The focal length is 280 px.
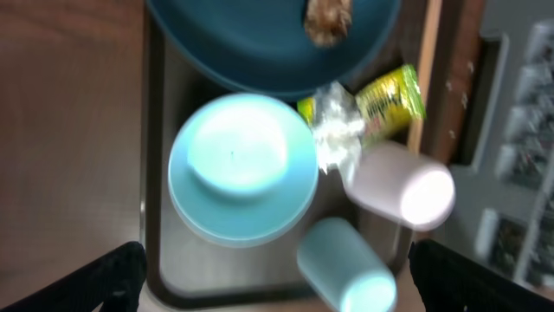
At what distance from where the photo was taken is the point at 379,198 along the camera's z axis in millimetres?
256

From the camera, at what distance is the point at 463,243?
0.34 metres

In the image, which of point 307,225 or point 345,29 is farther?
point 307,225

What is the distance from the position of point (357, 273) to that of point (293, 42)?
210 mm

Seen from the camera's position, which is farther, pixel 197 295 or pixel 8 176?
pixel 197 295

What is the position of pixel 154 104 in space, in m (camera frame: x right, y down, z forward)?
(-0.105, -0.044, 0.235)

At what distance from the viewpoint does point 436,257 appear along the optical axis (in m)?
0.08

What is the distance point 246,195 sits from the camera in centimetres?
26.2

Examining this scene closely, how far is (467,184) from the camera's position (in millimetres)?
334

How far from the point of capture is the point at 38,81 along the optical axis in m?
0.21

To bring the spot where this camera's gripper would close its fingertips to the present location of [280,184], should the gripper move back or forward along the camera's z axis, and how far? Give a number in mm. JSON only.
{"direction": "forward", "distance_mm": 161}

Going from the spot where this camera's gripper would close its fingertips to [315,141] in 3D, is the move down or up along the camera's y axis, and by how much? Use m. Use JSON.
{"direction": "up", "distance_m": 0.046}

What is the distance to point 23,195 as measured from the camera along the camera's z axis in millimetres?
222

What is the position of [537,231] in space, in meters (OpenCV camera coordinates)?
(0.248, 0.072, 0.268)

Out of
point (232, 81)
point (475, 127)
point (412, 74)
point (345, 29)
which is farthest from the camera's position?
point (475, 127)

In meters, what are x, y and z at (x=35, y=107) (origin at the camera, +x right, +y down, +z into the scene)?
(-0.186, -0.038, 0.212)

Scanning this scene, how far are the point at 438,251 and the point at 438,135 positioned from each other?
28.8 centimetres

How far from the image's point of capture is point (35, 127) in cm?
21.5

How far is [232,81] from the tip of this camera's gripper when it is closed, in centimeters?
14.0

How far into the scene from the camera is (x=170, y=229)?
25.8 cm

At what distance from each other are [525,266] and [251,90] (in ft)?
1.04

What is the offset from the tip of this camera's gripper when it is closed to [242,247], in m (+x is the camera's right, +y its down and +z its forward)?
(-0.036, 0.058, 0.189)

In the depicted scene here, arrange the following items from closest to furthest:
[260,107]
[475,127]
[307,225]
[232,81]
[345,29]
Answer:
[232,81], [260,107], [345,29], [307,225], [475,127]

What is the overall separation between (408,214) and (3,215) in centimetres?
32.6

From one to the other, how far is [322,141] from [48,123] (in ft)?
0.71

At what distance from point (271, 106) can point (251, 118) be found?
0.111 ft
